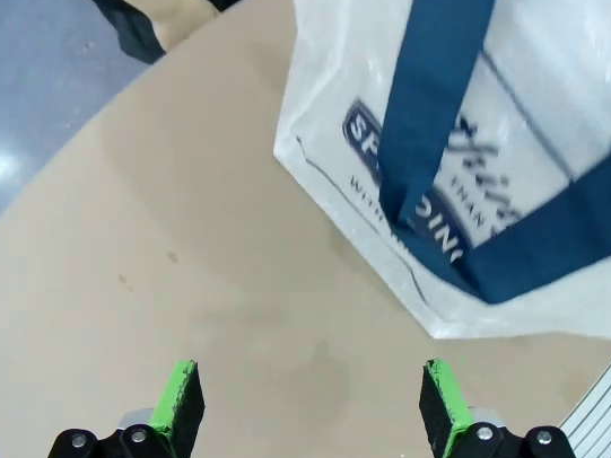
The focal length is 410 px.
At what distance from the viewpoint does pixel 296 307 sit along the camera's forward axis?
37.4 cm

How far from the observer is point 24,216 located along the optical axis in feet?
1.293

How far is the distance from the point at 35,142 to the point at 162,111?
4.071 feet

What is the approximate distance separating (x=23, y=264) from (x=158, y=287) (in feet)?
0.583

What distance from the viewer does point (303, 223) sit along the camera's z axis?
385 millimetres

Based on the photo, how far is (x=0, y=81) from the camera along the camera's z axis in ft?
4.368

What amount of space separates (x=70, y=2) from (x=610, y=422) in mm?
2110

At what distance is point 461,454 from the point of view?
83 millimetres

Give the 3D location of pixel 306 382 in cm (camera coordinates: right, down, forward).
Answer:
(0.1, 14.3, 36.3)

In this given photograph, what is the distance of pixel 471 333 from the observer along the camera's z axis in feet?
1.096

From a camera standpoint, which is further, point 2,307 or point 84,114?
point 84,114

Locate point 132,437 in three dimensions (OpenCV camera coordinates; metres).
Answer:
(-0.043, 0.051, 0.086)

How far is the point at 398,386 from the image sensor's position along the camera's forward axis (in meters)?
0.361

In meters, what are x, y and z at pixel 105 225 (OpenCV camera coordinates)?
(-0.207, -0.005, 0.390)

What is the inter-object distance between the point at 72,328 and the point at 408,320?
342 mm

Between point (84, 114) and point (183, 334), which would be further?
point (84, 114)

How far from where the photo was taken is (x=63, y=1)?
137.9 cm

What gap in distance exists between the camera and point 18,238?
0.390 metres

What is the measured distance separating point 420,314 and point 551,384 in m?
0.176

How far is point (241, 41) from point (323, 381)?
1.195ft
